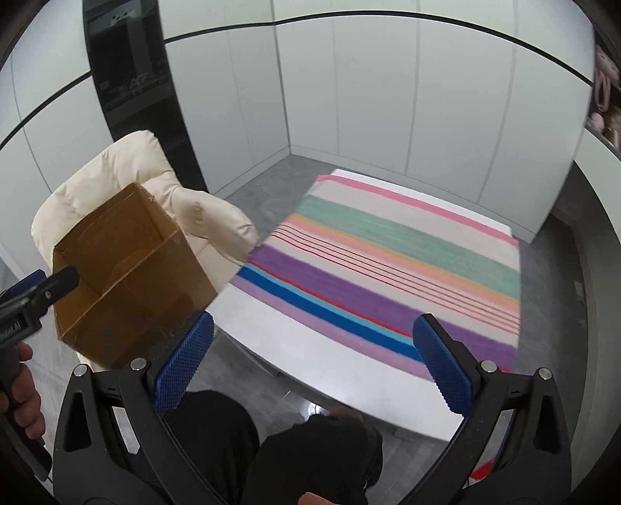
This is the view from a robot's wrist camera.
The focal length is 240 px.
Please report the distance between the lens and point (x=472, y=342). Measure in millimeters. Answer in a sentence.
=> From where the picture was taken, point (x=472, y=342) is about 317 mm away.
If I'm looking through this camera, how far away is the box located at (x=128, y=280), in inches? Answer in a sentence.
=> The distance from the camera to the box located at (x=128, y=280) is 10.0 in.
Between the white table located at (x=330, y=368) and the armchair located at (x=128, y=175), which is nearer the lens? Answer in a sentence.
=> Between the armchair located at (x=128, y=175) and the white table located at (x=330, y=368), the one closer to the camera is the white table.
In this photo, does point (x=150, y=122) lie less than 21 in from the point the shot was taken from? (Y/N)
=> N.
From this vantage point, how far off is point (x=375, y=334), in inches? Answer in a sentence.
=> From the viewpoint of this photo, point (x=375, y=334) is 14.0 in away.
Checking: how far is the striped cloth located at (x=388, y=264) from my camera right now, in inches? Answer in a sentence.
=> The striped cloth located at (x=388, y=264) has a depth from the camera of 17.6 in.
